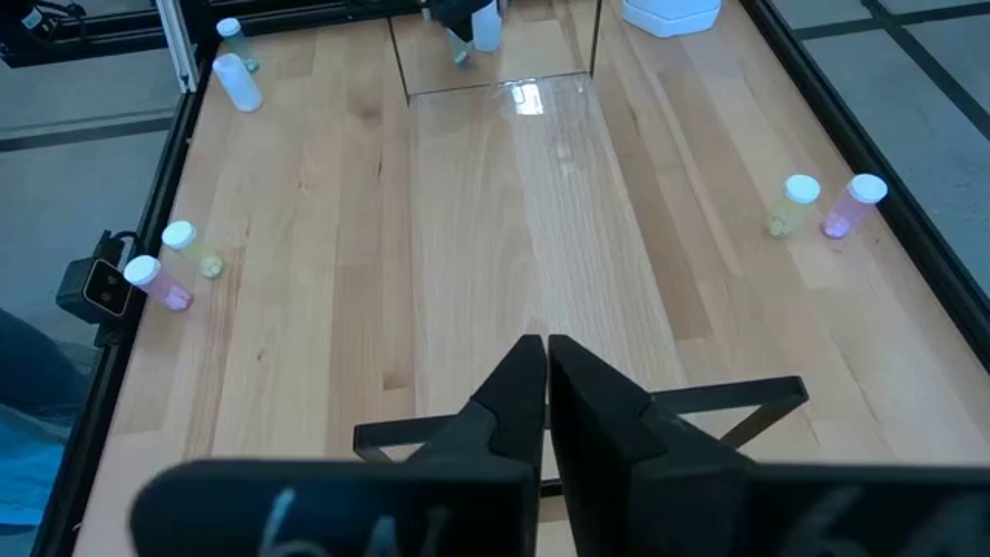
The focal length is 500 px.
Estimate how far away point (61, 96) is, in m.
1.88
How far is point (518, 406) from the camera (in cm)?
7.3
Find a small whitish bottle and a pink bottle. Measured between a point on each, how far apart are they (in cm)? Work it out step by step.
Small whitish bottle: pixel (180, 239), depth ≈ 44.4 cm
Pink bottle: pixel (146, 276), depth ≈ 42.7 cm
Offset across the image ≈ 3.8 cm
Depth offset = 44.4 − 42.7 = 1.7 cm
Straight-line distance = √(offset across the image² + depth offset²) = √(3.8² + 1.7²) = 4.2 cm
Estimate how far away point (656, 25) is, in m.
0.63
